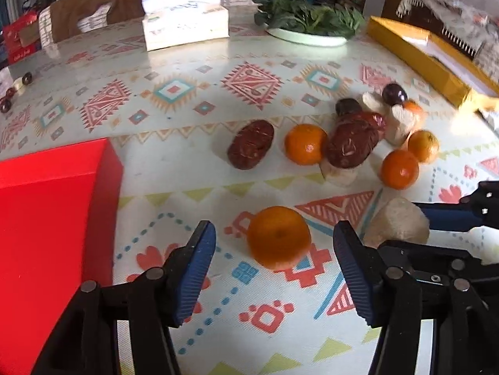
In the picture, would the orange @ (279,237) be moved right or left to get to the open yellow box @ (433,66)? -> Right.
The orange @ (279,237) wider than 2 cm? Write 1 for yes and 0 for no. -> 1
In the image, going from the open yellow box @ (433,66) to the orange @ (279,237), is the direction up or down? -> Down.
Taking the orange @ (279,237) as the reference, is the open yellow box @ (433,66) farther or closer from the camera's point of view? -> Farther.
